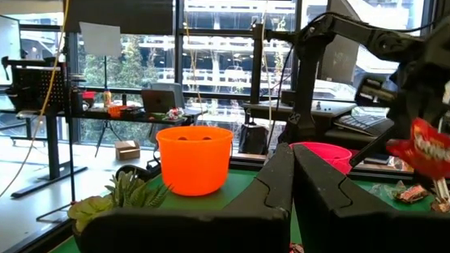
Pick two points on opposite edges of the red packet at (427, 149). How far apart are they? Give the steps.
True size ≈ 6.0 cm
Edges: (417, 170), (437, 131)
Apparent size = √((437 - 417)² + (170 - 131)²) = 44 px
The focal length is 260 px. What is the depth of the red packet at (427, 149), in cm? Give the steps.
Distance from the camera = focal length × true size / apparent size = 260 × 6.0 / 44 = 35.5 cm
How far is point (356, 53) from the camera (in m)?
1.448
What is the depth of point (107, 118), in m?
2.091
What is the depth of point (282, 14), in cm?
336.3
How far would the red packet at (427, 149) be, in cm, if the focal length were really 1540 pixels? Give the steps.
Distance from the camera = focal length × true size / apparent size = 1540 × 6.0 / 44 = 210.0 cm
